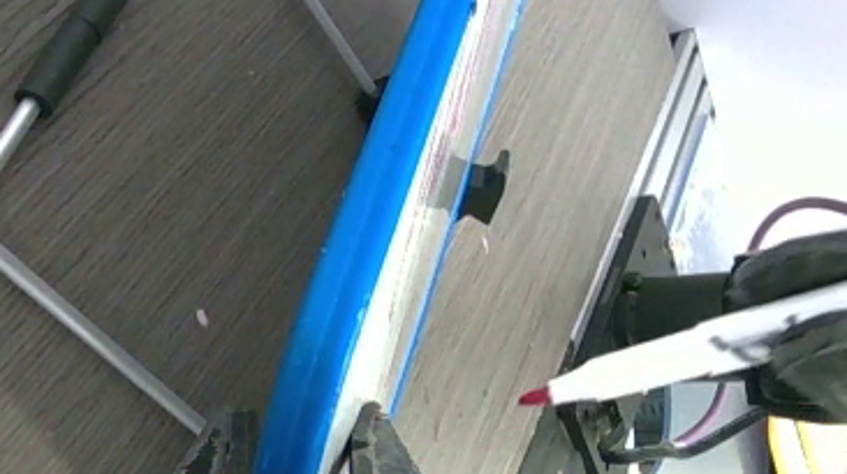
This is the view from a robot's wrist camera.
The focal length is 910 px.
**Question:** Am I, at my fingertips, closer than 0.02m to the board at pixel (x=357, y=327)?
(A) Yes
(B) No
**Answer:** B

